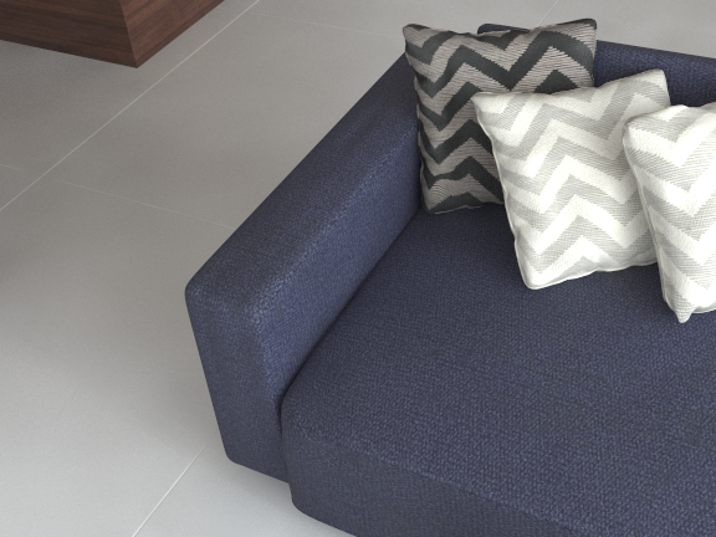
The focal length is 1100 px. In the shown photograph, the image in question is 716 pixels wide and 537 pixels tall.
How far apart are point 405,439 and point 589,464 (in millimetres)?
315

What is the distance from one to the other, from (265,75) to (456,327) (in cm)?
171

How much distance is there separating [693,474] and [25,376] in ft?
5.07

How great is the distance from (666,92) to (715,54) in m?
1.29

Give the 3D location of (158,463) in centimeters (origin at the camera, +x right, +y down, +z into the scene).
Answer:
(-42, 40, 239)

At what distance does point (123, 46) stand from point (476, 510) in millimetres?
2331

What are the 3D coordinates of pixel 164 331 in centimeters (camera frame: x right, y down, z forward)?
(-46, 15, 269)

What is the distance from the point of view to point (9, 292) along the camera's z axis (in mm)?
2870

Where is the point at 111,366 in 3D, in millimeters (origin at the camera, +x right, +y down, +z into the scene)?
(-574, 223, 2624)

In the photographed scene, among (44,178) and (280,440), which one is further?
(44,178)

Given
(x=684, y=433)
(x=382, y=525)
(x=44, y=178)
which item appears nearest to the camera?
(x=684, y=433)

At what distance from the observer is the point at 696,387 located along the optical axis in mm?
1962

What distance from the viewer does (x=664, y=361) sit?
2.01 meters

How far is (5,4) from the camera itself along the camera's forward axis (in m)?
3.84

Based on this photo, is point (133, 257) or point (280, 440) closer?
point (280, 440)

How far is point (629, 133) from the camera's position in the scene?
2033 mm

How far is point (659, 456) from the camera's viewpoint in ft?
6.11

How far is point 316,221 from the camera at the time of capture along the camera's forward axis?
2.12 m

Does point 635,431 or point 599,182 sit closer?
point 635,431

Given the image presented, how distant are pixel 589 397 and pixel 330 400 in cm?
47

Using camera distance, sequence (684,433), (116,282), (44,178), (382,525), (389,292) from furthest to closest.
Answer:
(44,178) > (116,282) > (389,292) > (382,525) > (684,433)

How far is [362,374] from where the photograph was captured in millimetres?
2077

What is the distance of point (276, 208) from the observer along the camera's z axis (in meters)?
2.17
